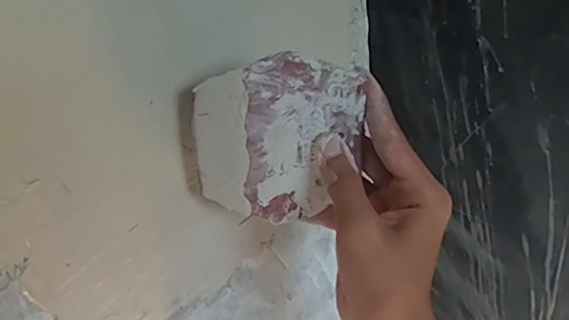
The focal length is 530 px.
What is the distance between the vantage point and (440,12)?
44.8 cm

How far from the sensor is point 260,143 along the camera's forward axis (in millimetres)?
302

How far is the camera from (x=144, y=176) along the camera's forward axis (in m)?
0.299

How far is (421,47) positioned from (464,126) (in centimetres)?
8.3

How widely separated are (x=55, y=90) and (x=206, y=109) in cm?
7.6

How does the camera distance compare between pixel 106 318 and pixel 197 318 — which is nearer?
pixel 106 318

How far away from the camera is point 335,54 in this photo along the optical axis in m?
0.385

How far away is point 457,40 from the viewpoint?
450mm

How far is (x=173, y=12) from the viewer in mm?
293

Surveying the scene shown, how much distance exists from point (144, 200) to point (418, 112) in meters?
0.337

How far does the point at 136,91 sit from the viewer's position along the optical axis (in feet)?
0.941

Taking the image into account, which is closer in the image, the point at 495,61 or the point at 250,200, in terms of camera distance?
the point at 250,200

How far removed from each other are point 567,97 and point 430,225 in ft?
0.634

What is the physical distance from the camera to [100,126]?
27.6 centimetres

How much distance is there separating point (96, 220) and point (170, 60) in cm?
9.6

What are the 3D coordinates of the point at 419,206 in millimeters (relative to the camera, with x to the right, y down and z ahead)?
(72, 25, 286)

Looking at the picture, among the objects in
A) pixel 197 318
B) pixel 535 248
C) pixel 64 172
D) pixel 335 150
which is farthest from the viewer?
pixel 535 248

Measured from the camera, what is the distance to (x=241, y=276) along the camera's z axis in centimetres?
37.5

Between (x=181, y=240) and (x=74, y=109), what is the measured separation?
0.349 feet

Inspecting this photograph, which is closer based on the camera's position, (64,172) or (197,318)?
(64,172)

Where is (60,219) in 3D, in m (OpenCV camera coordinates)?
(-0.114, 0.030, 0.272)

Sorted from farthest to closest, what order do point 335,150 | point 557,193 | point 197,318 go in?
point 557,193
point 197,318
point 335,150

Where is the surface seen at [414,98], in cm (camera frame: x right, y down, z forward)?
(13.2, -6.2, 54.4)
